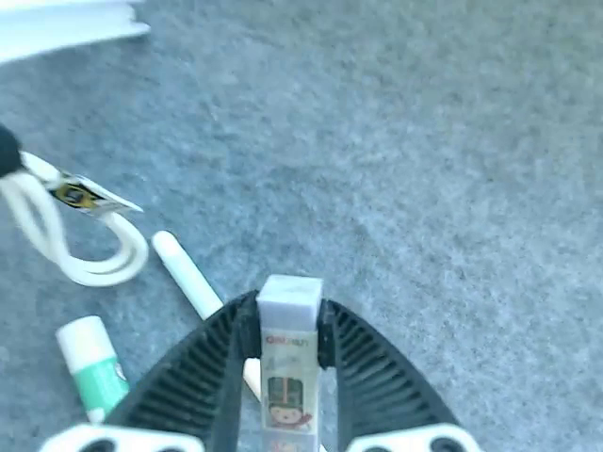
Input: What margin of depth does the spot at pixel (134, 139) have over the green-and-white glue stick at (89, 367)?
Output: 44 millimetres
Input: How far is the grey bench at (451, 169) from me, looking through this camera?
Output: 227 millimetres
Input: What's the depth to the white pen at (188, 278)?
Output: 205 millimetres
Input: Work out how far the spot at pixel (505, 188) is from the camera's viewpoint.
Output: 225 millimetres
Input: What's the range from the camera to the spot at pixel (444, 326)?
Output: 207 millimetres
